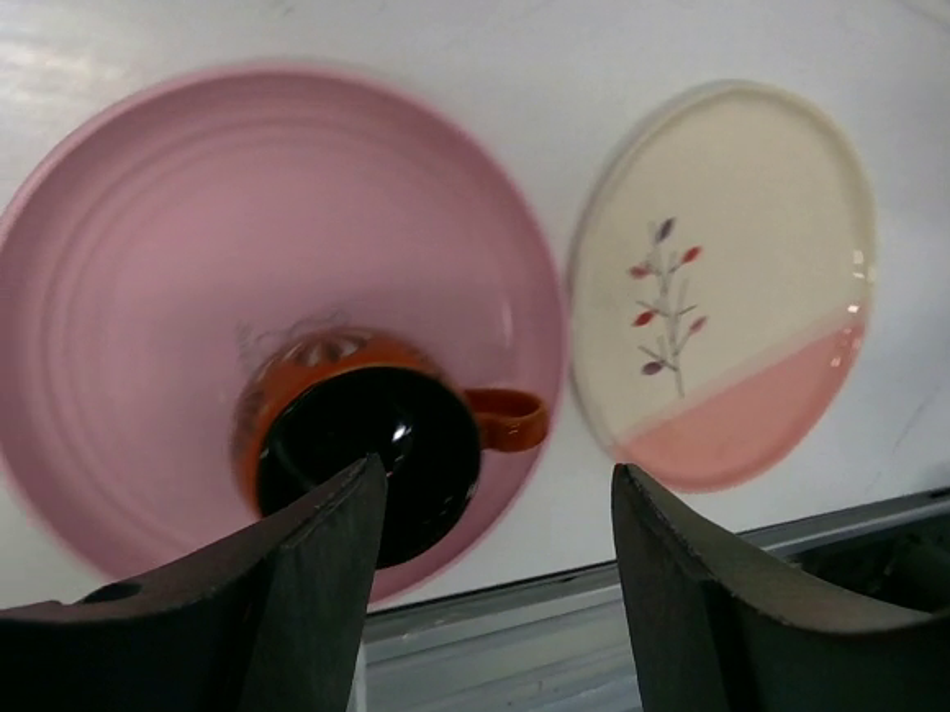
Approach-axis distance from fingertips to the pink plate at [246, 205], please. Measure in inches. Approximately 4.4 inches.
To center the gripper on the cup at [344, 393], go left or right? Left.
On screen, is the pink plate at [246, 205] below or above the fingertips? Above.
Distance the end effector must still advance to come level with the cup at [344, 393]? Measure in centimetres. Approximately 4.5 centimetres.
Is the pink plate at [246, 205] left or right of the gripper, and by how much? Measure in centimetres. 9.3 centimetres to the left.
